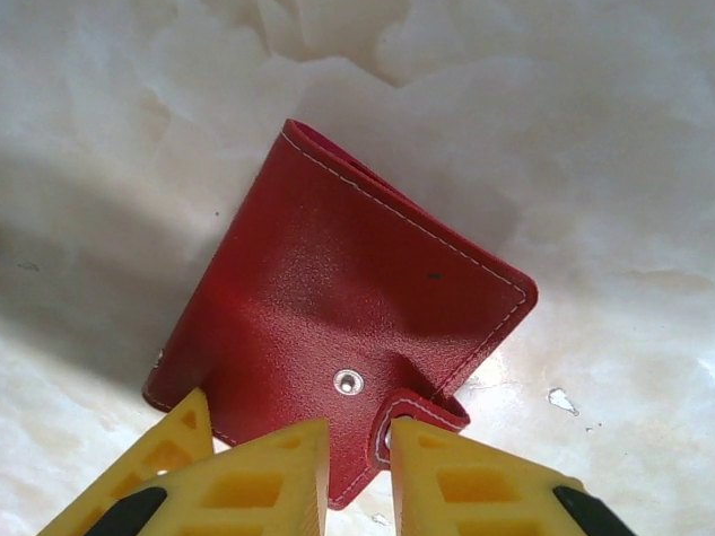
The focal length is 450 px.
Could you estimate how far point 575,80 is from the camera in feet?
0.353

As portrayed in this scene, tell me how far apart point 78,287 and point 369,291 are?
4.11 inches

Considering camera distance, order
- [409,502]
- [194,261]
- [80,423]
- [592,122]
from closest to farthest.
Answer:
[409,502], [592,122], [194,261], [80,423]

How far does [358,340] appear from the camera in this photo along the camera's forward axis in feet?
0.391

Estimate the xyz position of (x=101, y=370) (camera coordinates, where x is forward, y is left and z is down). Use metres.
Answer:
(0.161, 0.094, 0.038)

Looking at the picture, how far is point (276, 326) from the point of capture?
0.404ft

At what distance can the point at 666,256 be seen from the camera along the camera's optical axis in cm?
11.8

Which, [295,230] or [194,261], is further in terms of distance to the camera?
[194,261]

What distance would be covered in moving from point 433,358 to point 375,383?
0.060ft

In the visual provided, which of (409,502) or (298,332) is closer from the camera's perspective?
(409,502)

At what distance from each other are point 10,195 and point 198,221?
0.064 metres

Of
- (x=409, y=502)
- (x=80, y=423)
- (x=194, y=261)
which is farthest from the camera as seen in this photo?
(x=80, y=423)

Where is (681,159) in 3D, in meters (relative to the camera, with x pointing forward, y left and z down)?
(0.110, -0.081, -0.027)

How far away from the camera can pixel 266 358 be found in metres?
0.128

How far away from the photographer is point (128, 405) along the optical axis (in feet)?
0.540

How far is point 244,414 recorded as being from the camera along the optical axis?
13.7 centimetres

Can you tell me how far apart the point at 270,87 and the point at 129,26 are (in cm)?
4.2

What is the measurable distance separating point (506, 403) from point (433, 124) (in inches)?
3.49

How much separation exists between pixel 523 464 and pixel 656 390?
0.089 meters

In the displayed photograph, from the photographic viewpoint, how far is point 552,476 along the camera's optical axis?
6.6cm

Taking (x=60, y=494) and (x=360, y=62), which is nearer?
(x=360, y=62)

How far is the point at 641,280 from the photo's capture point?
121 mm

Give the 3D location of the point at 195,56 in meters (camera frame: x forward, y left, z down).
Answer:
(0.119, 0.043, -0.057)
